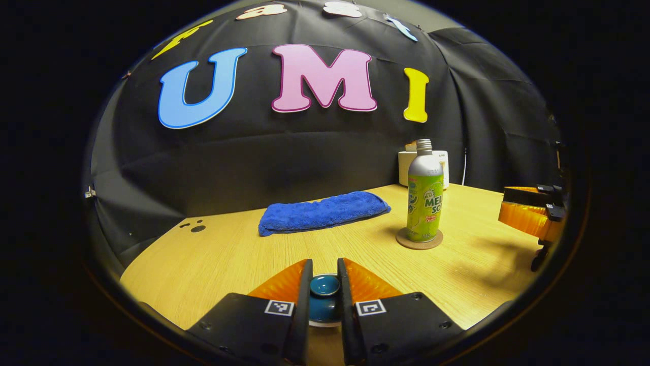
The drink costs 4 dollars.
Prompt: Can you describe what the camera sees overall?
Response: A wide-angle view shows a light wooden table with a blue cloth and a green and silver bottle on it, in front of a black fabric backdrop with colourful letters. At the bottom, a gripper with orange and black fingers has a teal object between them.

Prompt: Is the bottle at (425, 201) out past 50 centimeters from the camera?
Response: No

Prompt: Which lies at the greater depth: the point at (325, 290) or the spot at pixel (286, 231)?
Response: the spot at pixel (286, 231)

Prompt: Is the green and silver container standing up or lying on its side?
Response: Standing upright

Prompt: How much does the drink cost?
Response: The drink costs 4 dollars.

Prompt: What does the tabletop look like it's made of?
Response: Light-coloured wood

